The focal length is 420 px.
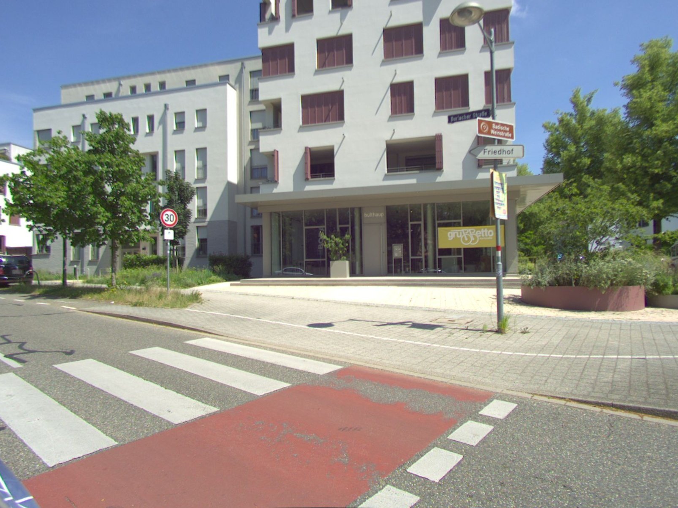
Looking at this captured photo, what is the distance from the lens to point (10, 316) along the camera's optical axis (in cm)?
1065

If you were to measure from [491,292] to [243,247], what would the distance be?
2078 cm

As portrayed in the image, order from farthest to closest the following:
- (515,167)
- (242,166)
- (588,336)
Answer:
(242,166)
(515,167)
(588,336)

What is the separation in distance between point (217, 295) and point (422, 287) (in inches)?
324

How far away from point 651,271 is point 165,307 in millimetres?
13157

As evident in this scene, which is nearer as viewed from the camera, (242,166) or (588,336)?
(588,336)

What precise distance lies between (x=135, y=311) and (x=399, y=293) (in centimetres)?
891

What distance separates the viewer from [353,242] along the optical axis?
74.4 ft

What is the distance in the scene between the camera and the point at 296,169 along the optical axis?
2247 centimetres

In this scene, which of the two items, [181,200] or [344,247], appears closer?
[344,247]

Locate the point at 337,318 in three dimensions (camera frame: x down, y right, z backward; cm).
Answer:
(146, -3, -984)

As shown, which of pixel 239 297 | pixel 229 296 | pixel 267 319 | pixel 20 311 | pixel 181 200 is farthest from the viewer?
pixel 181 200

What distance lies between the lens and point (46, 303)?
1392cm

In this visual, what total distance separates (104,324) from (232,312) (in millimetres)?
2978

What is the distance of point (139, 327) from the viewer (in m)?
9.01

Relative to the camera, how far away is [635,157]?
2260cm

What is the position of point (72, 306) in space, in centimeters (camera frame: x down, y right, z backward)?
(158, -823, -1280)

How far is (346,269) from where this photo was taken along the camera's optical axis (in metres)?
20.2

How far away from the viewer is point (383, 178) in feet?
70.2

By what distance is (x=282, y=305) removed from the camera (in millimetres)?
12644

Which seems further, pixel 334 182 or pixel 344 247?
pixel 334 182

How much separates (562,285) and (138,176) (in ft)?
48.9

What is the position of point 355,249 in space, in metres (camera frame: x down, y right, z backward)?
(-0.26, 0.85, -22.45)
